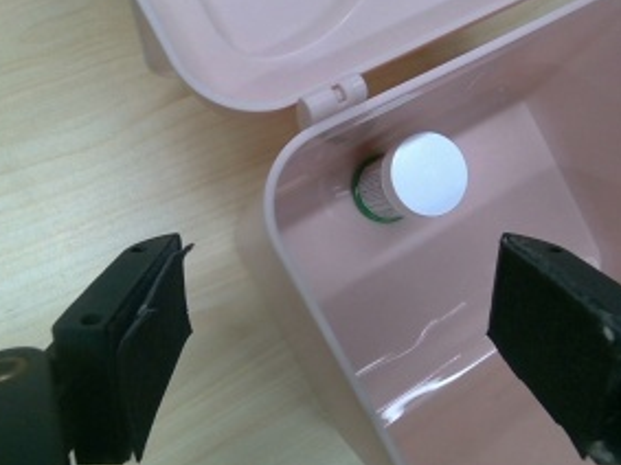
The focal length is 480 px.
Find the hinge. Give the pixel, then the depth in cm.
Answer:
(332, 93), 13.6 cm

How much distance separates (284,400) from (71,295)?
0.405ft

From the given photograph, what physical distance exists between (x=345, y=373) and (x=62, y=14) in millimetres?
232

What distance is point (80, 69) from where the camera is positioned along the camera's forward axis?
0.241 meters

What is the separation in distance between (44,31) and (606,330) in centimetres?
27.1

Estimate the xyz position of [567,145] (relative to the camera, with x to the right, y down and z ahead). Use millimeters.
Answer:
(158, -54, 300)

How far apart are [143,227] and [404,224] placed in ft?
0.477

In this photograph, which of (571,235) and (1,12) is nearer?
(1,12)

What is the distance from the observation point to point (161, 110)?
251 millimetres

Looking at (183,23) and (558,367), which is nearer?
(558,367)

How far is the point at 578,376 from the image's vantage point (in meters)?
0.077

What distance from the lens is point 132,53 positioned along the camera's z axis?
0.249 metres

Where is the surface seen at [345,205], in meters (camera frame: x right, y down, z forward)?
(0.019, -0.015, 0.270)

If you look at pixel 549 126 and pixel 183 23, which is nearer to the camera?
pixel 183 23

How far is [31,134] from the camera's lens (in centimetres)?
23.3

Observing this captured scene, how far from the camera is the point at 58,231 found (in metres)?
0.233

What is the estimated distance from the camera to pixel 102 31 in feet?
0.805

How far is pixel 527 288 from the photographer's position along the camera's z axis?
0.292 ft
